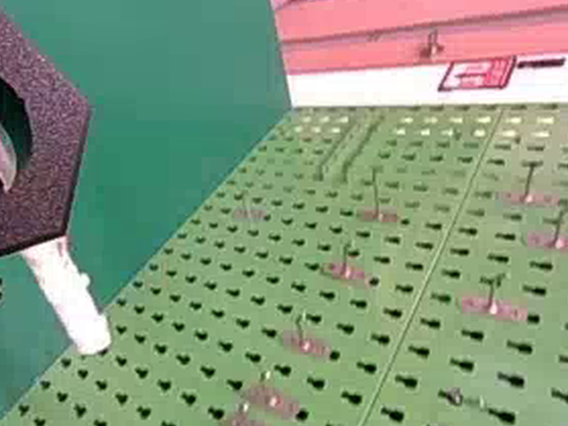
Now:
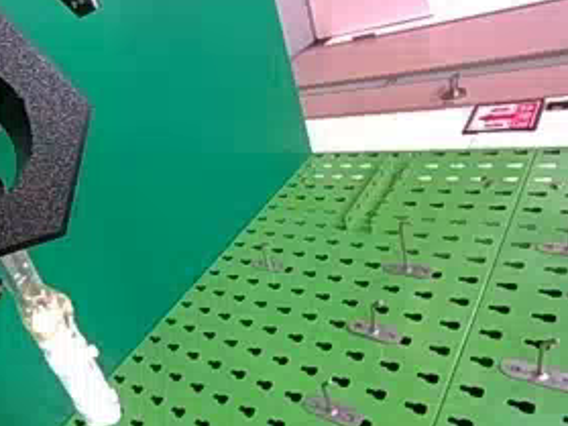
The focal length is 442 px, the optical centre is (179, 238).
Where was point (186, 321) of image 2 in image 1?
[168, 266]
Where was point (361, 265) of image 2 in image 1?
[336, 214]
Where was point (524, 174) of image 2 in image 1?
[491, 128]
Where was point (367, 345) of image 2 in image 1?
[339, 285]
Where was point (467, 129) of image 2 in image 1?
[442, 86]
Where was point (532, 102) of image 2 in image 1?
[504, 61]
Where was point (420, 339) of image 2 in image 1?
[387, 279]
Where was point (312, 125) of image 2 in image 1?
[293, 80]
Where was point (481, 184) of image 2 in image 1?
[451, 138]
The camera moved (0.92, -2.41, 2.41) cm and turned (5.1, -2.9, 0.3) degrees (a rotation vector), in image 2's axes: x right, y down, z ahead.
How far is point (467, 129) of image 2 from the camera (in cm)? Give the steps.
Same point in image 1: (442, 86)
Lens distortion: small
With the camera's turn undone = (442, 86) rotated by (-5.1, 2.9, -0.3) degrees = (465, 123)
Disparity in y = 123 - 129 = -6 px, too small to triangulate
Depth by eye ~ 129.2 cm
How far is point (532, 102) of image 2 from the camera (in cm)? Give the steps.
Same point in image 1: (504, 61)
Lens distortion: too large to triangulate
Depth by eye ~ 128.2 cm
